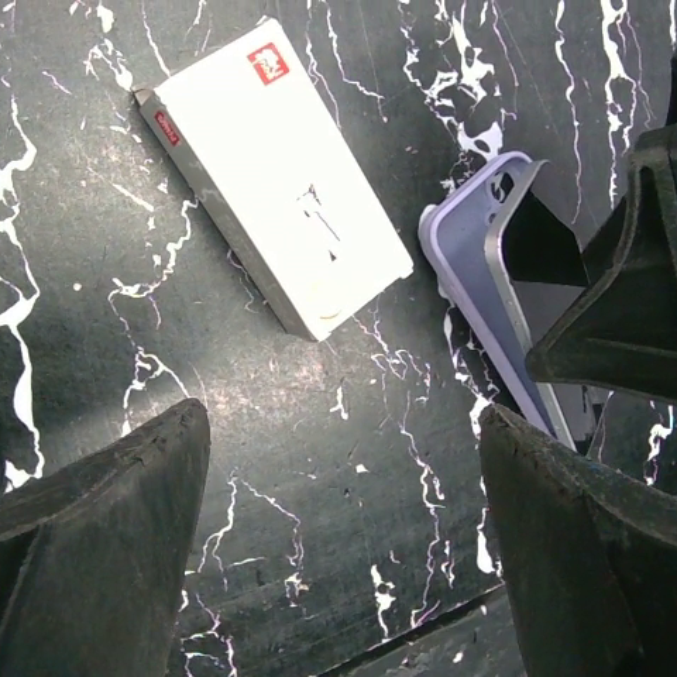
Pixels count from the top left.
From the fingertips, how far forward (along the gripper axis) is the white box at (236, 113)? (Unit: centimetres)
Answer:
12.2
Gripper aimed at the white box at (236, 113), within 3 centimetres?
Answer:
nope
